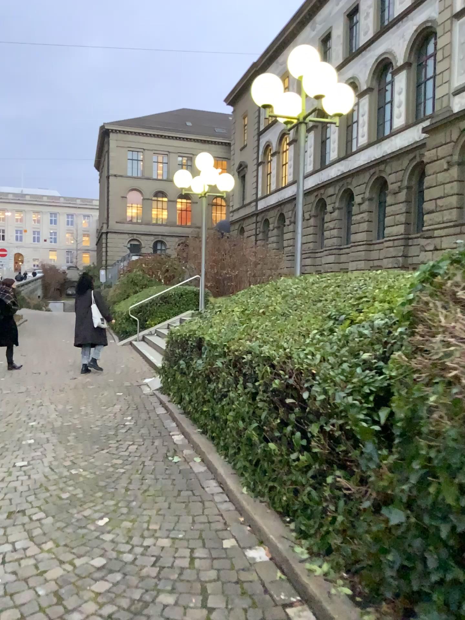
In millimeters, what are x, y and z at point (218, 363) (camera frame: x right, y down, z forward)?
(-118, 522, 4453)

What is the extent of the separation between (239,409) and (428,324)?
70.8 inches

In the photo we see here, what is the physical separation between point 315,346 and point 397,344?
0.56 meters

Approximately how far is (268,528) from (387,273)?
2.23 meters

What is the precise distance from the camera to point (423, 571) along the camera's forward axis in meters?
1.86

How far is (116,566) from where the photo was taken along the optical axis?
2652 millimetres

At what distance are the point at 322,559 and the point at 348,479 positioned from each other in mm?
419

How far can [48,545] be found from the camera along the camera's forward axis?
2869mm

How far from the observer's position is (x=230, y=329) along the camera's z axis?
4.84m

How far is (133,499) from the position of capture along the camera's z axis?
11.5 ft

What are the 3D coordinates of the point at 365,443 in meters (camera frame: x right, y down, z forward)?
(0.63, 0.66, 2.41)

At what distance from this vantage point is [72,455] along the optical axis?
4383 millimetres

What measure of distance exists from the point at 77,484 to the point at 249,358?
1562 millimetres

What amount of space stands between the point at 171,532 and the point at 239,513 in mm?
463

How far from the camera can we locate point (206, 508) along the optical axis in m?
3.34

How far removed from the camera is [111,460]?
14.0 feet

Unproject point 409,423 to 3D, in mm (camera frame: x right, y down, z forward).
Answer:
(760, 516, 2191)

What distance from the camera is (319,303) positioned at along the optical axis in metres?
4.28
